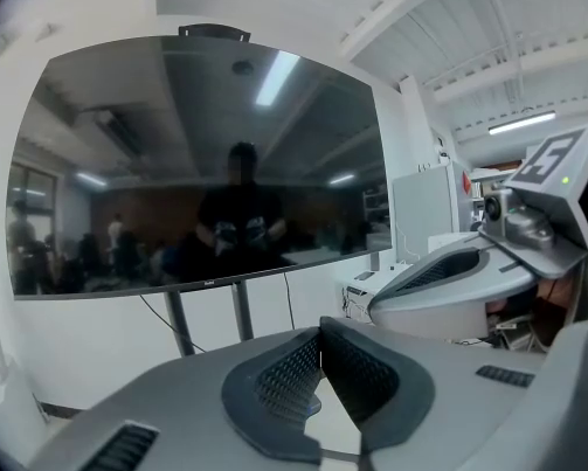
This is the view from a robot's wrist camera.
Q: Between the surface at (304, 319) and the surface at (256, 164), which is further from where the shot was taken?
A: the surface at (304, 319)
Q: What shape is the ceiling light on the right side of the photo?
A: It is a long, narrow bar.
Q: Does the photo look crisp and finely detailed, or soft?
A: Rather soft
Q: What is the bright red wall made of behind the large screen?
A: The wall behind the large screen is white, not red.
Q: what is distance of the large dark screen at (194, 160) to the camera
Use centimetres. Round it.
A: roughly 36 cm
